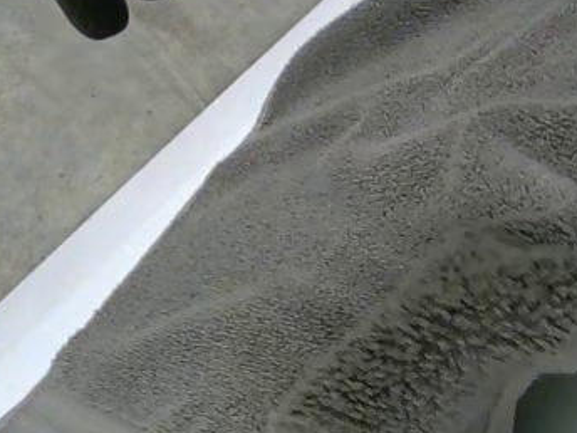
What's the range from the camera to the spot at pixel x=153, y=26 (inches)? 27.6 inches
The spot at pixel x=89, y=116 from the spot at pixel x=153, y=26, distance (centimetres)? 11.5 centimetres
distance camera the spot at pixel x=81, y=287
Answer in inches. 23.3 inches
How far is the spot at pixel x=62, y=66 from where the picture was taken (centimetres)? 67.1 centimetres
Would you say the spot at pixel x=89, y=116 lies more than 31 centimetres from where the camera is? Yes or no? yes
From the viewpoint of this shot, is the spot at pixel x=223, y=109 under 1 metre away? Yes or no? yes
